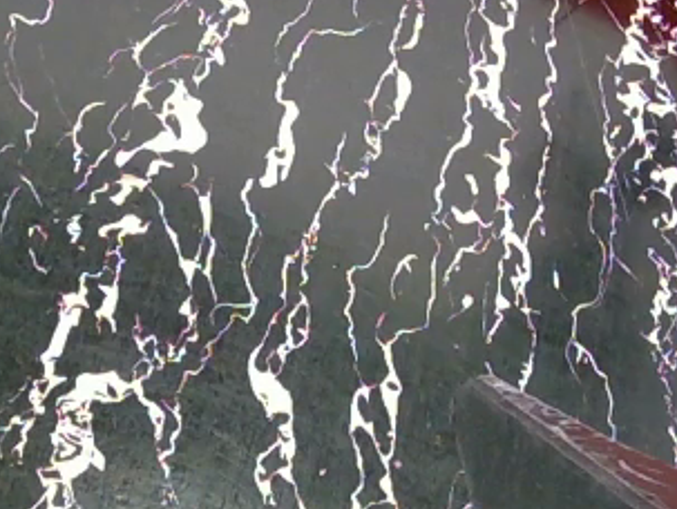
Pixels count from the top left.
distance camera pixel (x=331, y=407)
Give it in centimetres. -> Approximately 41.9 cm.
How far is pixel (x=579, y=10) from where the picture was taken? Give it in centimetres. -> Approximately 56.9 cm.
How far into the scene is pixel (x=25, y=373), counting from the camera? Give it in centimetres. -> Approximately 36.3 cm.
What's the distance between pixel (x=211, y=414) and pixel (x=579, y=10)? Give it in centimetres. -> Approximately 35.2 cm.
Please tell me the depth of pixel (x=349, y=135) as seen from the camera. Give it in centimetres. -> Approximately 47.0 cm.
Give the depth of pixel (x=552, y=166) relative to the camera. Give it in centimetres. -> Approximately 52.0 cm.
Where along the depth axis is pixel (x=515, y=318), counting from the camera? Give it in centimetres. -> Approximately 47.7 cm.
